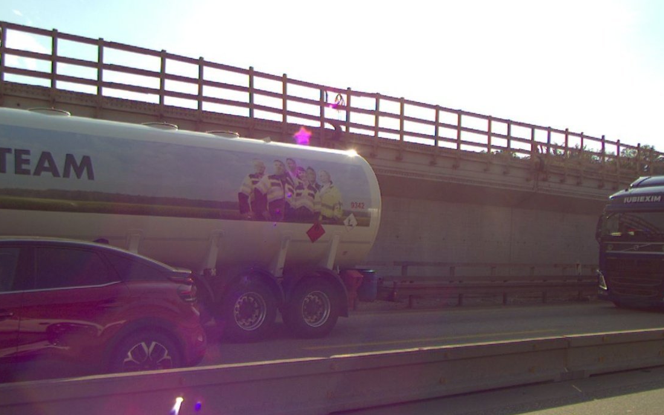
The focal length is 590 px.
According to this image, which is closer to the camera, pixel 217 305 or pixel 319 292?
pixel 217 305

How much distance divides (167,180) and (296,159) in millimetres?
2556

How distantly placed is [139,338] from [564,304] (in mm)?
15026

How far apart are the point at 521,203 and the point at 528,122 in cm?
340

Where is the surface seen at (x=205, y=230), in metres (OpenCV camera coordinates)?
(-1.99, 0.34, 9.20)

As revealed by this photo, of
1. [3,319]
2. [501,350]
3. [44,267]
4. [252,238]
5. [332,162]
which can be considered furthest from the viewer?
[332,162]

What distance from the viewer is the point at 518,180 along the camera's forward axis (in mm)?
24236

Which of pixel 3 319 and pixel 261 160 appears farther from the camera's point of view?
pixel 261 160

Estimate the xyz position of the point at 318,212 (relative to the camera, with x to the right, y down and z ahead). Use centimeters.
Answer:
(-25, 9, 1044)

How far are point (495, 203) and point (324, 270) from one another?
1551 cm

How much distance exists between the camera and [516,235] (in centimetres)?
2574

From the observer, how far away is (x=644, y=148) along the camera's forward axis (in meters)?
29.9

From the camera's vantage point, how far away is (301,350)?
333 inches

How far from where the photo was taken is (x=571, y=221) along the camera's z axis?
2813cm

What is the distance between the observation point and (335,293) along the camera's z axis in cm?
1051

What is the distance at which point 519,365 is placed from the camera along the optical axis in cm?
726

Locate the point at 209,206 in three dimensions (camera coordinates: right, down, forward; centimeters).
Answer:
(-190, -1, 909)

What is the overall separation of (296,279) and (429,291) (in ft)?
36.3

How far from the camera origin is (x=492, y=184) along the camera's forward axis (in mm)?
23439

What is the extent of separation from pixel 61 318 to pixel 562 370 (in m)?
5.95

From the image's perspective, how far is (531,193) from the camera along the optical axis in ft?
83.3

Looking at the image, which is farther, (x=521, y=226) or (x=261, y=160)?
(x=521, y=226)

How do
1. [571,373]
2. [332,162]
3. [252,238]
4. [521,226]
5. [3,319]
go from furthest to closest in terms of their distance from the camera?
[521,226] → [332,162] → [252,238] → [571,373] → [3,319]
